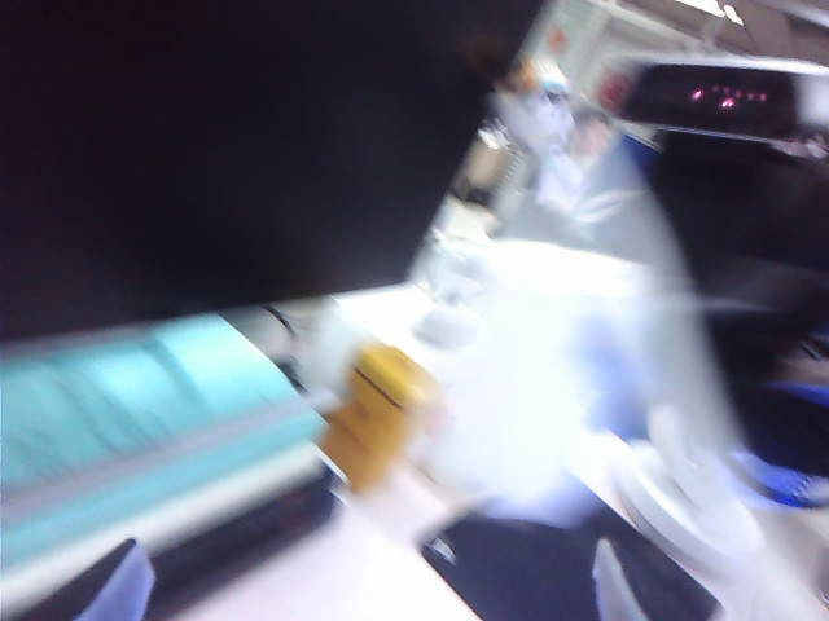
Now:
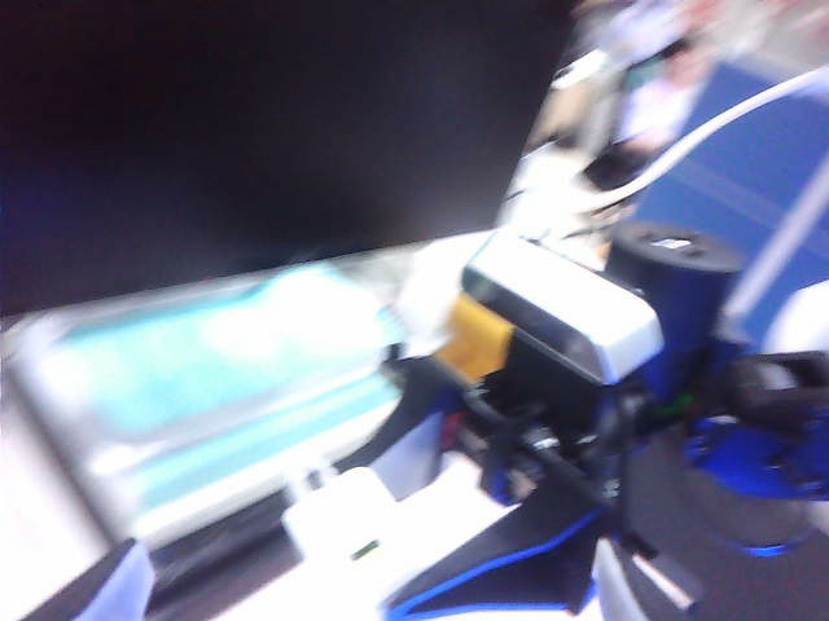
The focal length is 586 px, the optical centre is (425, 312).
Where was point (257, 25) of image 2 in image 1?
[174, 82]
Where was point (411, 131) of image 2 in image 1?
[329, 187]
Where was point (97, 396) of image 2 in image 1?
out of view
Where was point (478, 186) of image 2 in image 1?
[394, 241]
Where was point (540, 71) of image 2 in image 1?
[456, 138]
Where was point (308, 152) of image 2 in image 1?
[222, 204]
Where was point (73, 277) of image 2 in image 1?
out of view
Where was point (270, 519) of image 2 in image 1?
hidden
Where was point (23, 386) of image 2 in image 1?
out of view
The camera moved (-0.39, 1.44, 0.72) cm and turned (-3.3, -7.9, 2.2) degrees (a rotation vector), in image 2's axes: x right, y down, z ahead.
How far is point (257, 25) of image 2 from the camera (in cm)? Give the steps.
In image 1: (174, 82)
Lens distortion: small
Corrected for the turn = (174, 82) rotated by (3.3, 7.9, -2.2) degrees = (251, 63)
Parallax in y = 63 - 25 = 38 px
Pixels from centre = 63 - 312 = -249 px
Depth = (focal length · move down - pixels from centre · move ahead) / parallax = (586 · 1.44 - (-249) · 0.72) / 38 = (843.84 - (-179.28)) / 38 = 1023.12 / 38 = 26.9 cm
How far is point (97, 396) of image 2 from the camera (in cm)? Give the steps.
In image 1: out of view, so can't triangulate
Depth ≈ 36.0 cm
